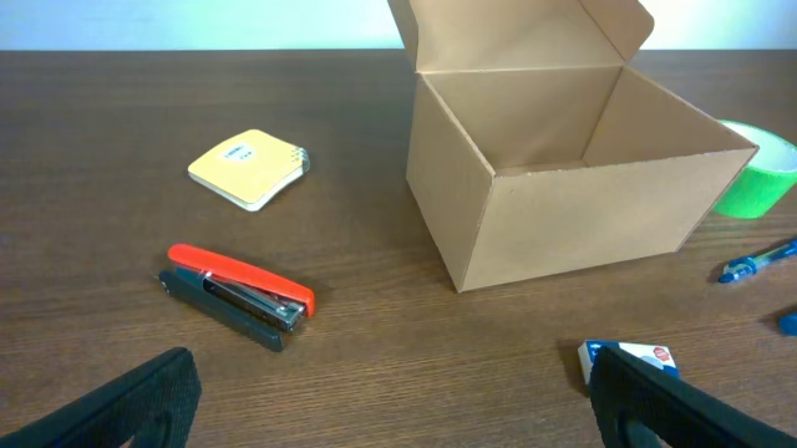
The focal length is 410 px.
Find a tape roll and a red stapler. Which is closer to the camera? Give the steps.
Tape roll: pixel (767, 178), depth ≈ 33.5 cm
Red stapler: pixel (242, 294), depth ≈ 24.9 cm
Comparison: 24.9 < 33.5
Closer to the camera: red stapler
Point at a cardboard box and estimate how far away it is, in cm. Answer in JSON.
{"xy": [595, 181], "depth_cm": 23.7}
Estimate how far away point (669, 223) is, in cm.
28.6
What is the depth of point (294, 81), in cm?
49.3
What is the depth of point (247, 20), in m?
0.532
